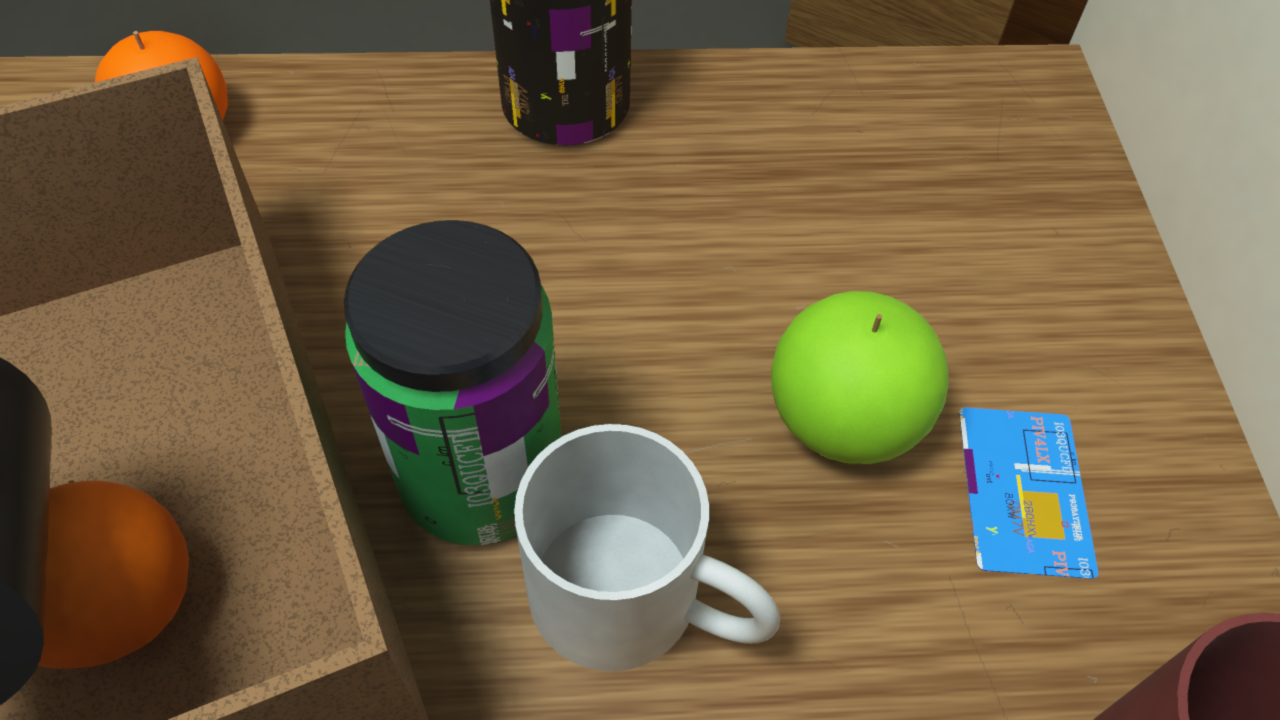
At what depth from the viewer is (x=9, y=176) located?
483 millimetres

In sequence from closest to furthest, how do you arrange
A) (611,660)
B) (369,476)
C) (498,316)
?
(498,316), (611,660), (369,476)

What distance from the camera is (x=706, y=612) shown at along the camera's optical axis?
1.440 feet

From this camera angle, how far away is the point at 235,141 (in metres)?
0.620

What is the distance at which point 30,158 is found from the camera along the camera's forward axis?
0.480 metres

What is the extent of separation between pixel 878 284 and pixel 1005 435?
10.6cm

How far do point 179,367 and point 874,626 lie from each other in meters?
0.354

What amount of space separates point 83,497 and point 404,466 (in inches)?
4.75

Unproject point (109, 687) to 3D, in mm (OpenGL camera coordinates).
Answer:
(-218, -134, -437)

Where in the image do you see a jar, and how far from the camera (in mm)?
(455, 371), 367 mm

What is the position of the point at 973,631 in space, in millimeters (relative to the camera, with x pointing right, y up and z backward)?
(144, -118, -461)

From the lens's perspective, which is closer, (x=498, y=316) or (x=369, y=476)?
(x=498, y=316)

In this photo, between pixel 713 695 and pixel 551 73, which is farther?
pixel 551 73

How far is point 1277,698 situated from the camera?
38.2 cm

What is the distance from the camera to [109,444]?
0.501 meters

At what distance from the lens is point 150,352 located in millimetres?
531

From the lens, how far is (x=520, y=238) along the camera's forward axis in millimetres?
583

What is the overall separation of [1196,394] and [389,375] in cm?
40.0
